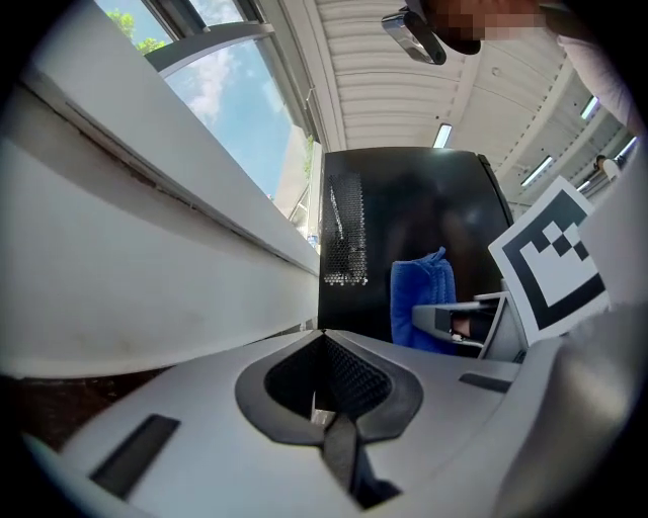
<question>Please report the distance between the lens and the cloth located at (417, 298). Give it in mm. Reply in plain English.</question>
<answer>About 168 mm.</answer>
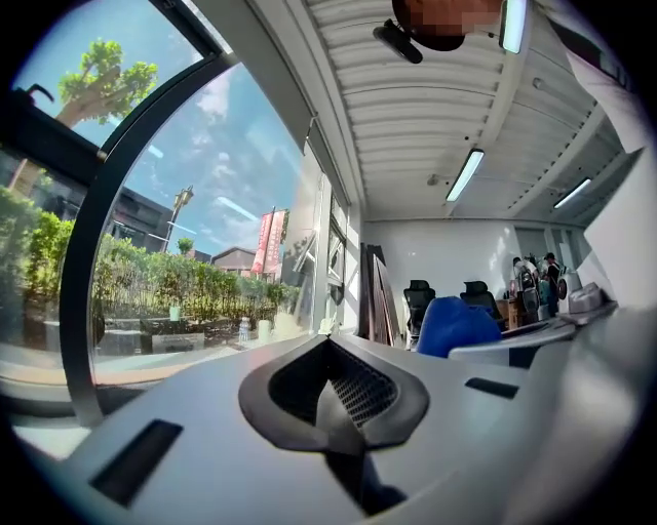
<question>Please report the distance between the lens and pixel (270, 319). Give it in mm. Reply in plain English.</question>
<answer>About 1098 mm.</answer>
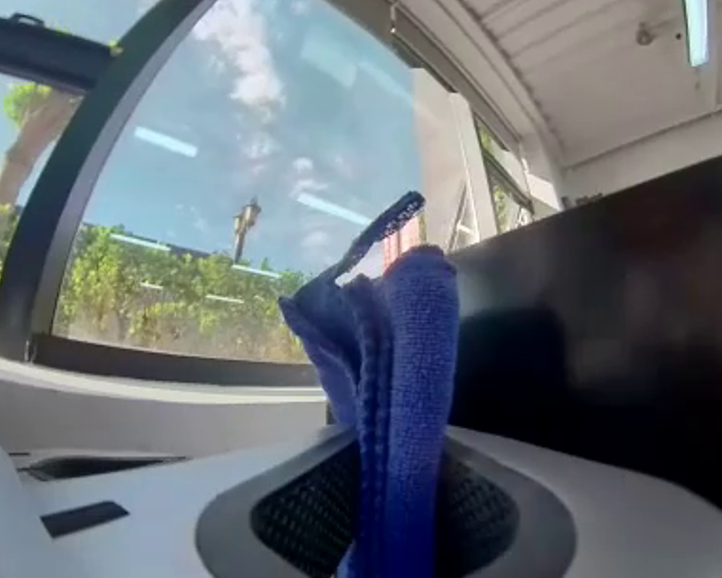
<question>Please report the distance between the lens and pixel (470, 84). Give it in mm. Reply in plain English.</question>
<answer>About 1892 mm.</answer>
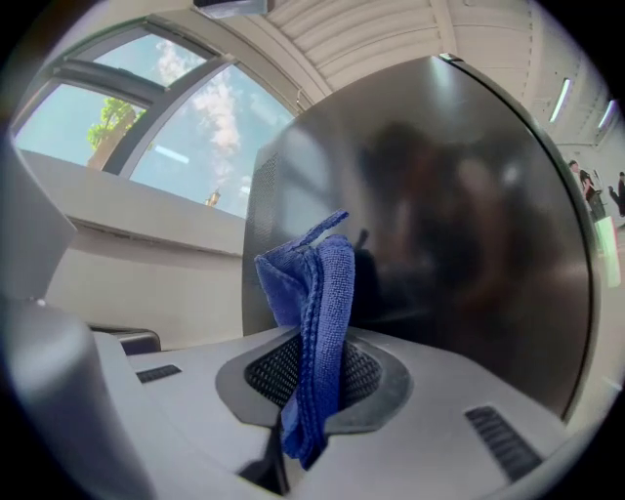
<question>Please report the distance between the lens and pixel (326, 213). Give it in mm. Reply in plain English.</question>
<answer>About 128 mm.</answer>
